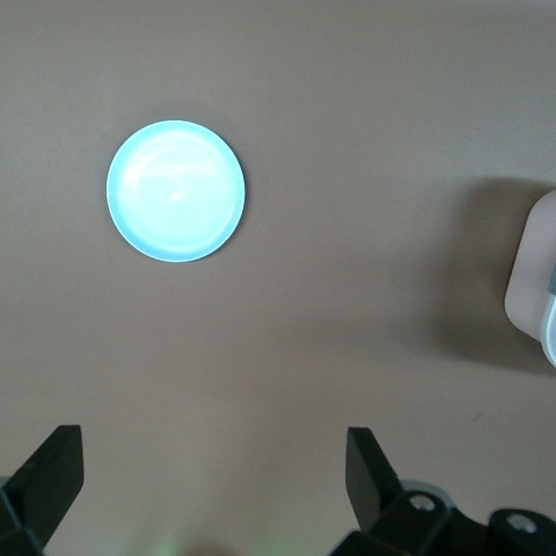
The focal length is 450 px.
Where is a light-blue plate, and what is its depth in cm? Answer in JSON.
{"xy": [175, 178], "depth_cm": 60.2}
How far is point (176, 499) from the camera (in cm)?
69.5
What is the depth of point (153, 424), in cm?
67.5
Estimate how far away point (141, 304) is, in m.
0.64
